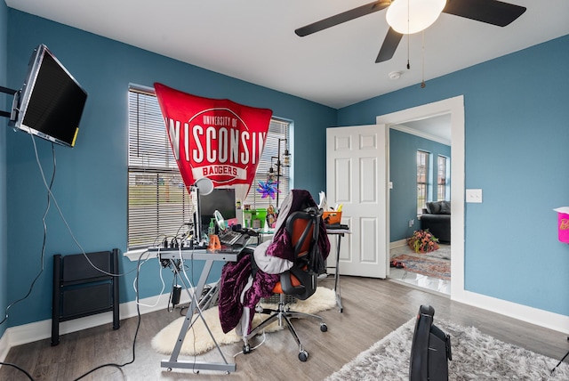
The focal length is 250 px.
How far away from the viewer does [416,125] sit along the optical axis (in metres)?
5.18

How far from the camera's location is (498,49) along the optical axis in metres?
2.46

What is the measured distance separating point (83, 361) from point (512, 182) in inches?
157

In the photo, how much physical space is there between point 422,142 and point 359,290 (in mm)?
4508

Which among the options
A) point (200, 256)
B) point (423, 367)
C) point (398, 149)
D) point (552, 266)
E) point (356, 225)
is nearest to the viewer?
point (423, 367)

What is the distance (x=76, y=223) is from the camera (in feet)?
7.09

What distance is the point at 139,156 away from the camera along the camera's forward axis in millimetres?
2523

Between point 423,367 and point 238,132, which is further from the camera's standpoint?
point 238,132

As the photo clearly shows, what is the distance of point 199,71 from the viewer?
2838 millimetres

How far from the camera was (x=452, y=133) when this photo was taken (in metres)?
2.91

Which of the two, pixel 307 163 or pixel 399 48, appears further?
pixel 307 163

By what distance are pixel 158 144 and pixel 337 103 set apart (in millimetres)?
2770

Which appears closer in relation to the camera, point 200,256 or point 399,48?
point 200,256

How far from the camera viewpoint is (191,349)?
1.85 meters

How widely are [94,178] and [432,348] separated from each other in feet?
9.22

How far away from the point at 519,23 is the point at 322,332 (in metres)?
3.07

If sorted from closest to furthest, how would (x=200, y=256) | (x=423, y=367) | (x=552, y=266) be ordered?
(x=423, y=367)
(x=200, y=256)
(x=552, y=266)

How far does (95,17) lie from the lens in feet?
6.66

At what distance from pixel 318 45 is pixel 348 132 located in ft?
5.05

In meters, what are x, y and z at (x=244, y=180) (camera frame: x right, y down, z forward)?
(-0.51, -0.13, 3.14)

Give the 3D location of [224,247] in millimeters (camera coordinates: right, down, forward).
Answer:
(-422, 403, 1746)

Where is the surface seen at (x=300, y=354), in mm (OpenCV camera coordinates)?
(110, 1164, 1764)

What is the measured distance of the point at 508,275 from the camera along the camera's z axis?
8.25 feet
